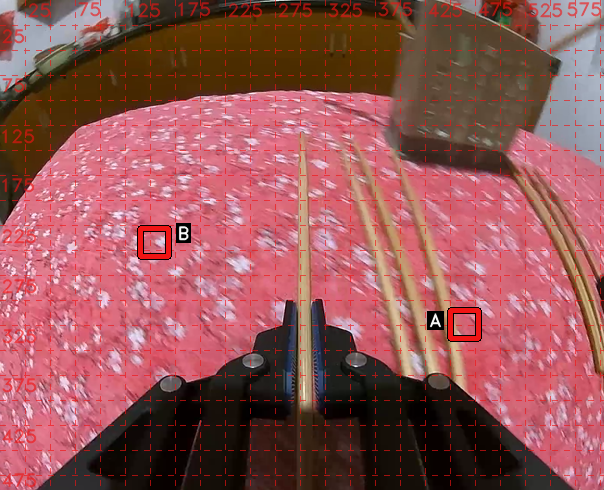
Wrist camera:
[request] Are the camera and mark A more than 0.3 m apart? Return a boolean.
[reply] False
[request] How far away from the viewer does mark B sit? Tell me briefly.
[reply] 0.155 m or so.
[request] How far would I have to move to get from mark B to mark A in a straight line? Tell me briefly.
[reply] Approximately 0.195 m.
